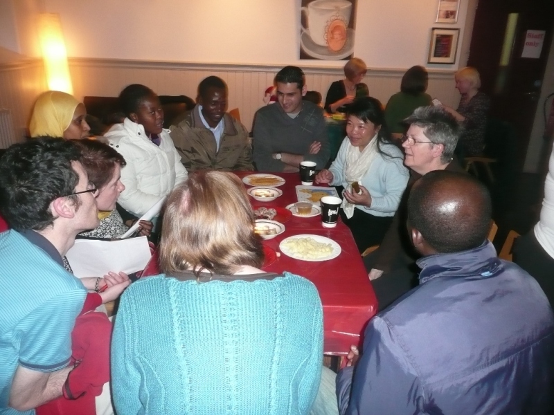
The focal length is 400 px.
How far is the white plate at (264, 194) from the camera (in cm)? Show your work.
Edge pixels: (247, 193), (282, 193)
Physical size ≈ 21.7 cm
Size in pixels = 282 − 247 = 35 px
Distance = focal length × physical size / size in pixels = 400 × 21.7 / 35 = 248.0 cm
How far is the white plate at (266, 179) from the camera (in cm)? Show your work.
Edge pixels: (242, 179), (285, 180)
Physical size ≈ 29.8 cm
Size in pixels = √((285 − 242)² + (180 − 179)²) = 43 px
Distance = focal length × physical size / size in pixels = 400 × 29.8 / 43 = 277.2 cm
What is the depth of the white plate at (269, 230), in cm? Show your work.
Edge pixels: (254, 228), (285, 228)
Physical size ≈ 15.6 cm
Size in pixels = 285 − 254 = 31 px
Distance = focal length × physical size / size in pixels = 400 × 15.6 / 31 = 201.3 cm
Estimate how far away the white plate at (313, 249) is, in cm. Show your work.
Edge pixels: (279, 247), (341, 247)
Physical size ≈ 28.1 cm
Size in pixels = 341 − 279 = 62 px
Distance = focal length × physical size / size in pixels = 400 × 28.1 / 62 = 181.3 cm
